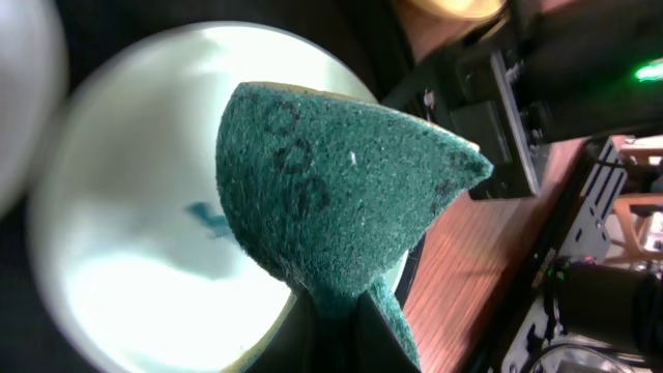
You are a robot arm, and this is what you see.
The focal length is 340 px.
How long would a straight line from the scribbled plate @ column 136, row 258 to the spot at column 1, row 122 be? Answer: Somewhere around 7.4 centimeters.
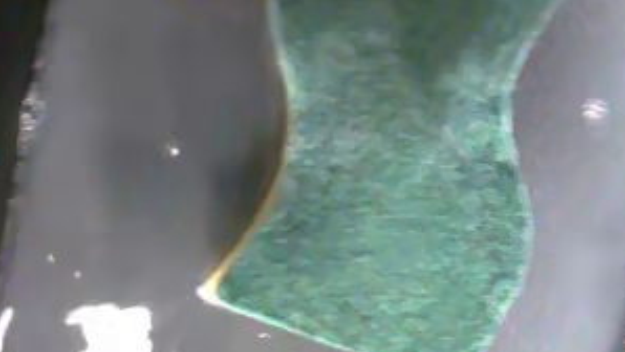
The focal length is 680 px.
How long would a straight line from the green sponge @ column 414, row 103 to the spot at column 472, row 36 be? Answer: Somewhere around 1.9 centimeters.
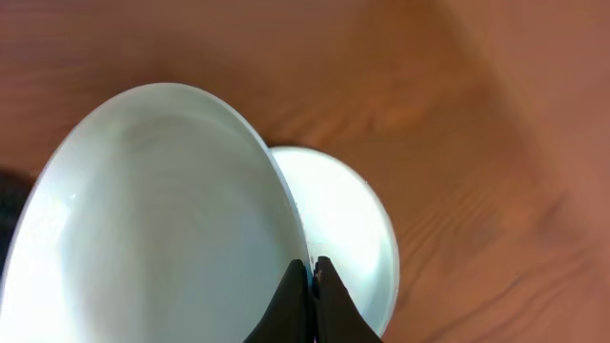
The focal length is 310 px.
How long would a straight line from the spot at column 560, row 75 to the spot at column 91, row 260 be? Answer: Somewhere around 60.6 centimeters.
